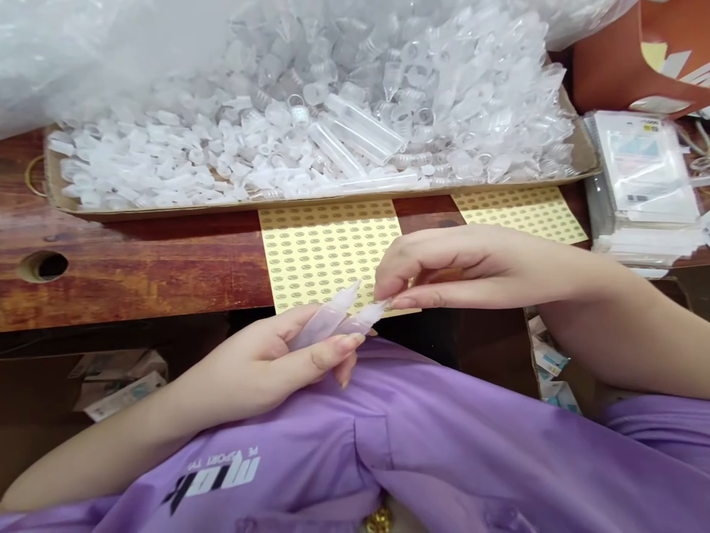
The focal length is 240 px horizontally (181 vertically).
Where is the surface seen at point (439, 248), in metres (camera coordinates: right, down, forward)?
(0.043, -0.012, 0.123)

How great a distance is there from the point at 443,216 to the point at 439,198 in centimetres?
2.5

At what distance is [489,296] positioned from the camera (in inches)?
5.01

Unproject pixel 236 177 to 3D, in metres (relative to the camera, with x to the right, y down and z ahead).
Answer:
(-0.099, -0.099, 0.196)

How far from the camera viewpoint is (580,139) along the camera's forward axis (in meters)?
0.262

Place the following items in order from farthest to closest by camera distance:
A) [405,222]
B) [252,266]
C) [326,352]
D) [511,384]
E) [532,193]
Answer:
[511,384] > [532,193] > [405,222] > [252,266] > [326,352]

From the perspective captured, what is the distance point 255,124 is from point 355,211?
0.396ft

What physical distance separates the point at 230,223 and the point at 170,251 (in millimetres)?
56

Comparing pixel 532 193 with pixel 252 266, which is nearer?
pixel 252 266

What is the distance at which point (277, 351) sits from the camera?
13.1 cm

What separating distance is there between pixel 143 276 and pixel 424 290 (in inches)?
8.31

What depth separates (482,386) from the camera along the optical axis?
200 millimetres

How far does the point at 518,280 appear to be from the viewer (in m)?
0.122

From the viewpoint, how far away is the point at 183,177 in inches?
7.14

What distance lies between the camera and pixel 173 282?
0.182m

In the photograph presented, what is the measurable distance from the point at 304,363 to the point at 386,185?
196mm

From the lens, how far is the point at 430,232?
14.6 cm

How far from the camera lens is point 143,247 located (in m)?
0.184

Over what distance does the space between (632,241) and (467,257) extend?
242mm

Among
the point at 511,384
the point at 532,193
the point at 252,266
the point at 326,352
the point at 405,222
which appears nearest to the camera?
the point at 326,352

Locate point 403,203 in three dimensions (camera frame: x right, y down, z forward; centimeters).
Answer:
(4.7, -8.1, 23.5)

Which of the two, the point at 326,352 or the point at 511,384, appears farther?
the point at 511,384

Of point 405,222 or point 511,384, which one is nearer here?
point 405,222
